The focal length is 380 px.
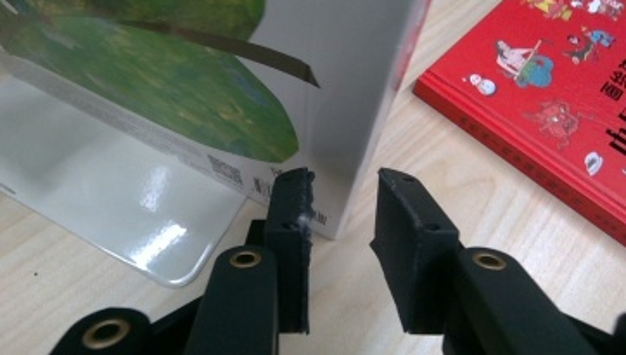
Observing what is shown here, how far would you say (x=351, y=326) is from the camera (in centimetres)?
14.0

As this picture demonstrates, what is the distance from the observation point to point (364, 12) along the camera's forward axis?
63mm

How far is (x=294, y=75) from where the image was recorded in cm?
8.3

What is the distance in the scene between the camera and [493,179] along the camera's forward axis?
0.17 m

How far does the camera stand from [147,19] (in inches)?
3.62

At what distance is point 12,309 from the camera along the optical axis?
136 mm

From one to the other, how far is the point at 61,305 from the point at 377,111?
136mm

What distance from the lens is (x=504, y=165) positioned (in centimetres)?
17.5

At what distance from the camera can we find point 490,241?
158 mm

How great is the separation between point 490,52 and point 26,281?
0.23 meters

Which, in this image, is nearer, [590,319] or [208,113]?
[208,113]

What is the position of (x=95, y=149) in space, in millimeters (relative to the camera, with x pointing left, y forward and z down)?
(98, 167, -12)

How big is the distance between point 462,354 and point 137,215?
0.435ft

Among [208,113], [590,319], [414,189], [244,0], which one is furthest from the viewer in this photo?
[590,319]

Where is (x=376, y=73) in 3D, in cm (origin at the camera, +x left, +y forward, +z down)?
(-1.2, 7.3, -2.0)

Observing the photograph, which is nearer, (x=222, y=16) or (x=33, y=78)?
(x=222, y=16)

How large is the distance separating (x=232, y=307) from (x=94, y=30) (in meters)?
0.10

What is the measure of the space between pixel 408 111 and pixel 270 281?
5.67 inches

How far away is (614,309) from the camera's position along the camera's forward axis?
149 millimetres

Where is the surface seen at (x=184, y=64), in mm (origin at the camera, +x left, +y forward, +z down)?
(35, 101, -31)

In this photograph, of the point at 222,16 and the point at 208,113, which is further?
the point at 208,113

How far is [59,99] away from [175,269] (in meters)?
0.10

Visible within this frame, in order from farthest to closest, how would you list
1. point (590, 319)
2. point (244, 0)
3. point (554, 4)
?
point (554, 4), point (590, 319), point (244, 0)
